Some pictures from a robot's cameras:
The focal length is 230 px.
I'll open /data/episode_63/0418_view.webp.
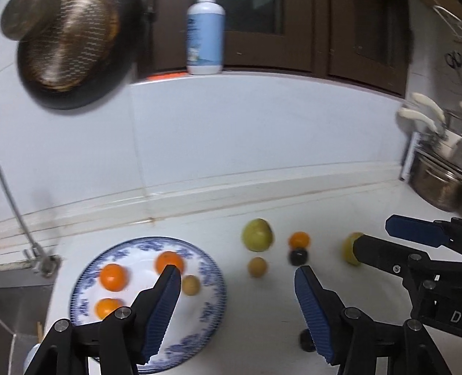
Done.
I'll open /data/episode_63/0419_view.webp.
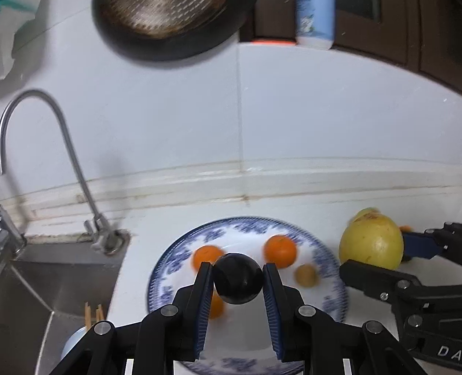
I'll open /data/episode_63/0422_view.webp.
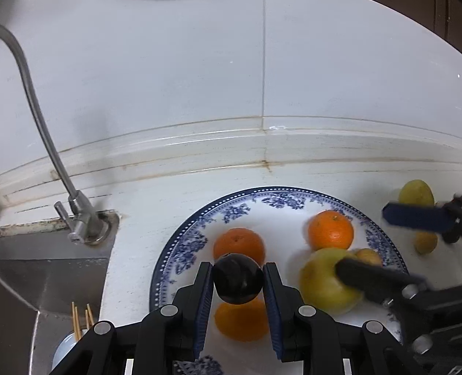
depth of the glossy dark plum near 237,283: 0.103 metres
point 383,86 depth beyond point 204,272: 0.143 metres
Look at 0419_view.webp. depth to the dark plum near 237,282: 0.103 metres
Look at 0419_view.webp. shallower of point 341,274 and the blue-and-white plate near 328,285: Point 341,274
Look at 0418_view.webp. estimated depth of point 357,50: 0.428 metres
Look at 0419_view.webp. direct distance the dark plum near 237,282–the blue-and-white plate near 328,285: 0.163 metres
